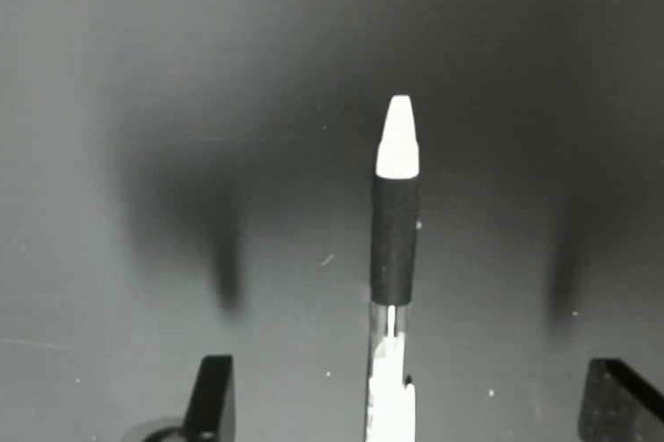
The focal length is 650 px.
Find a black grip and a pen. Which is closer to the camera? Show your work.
Black grip: at (395, 191), depth ≈ 17.3 cm
Pen: at (391, 395), depth ≈ 19.9 cm
Compare the depths: 17.3 < 19.9
Closer to the camera: black grip
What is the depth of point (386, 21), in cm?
15.7
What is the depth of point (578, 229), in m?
0.178
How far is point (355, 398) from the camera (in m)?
0.200
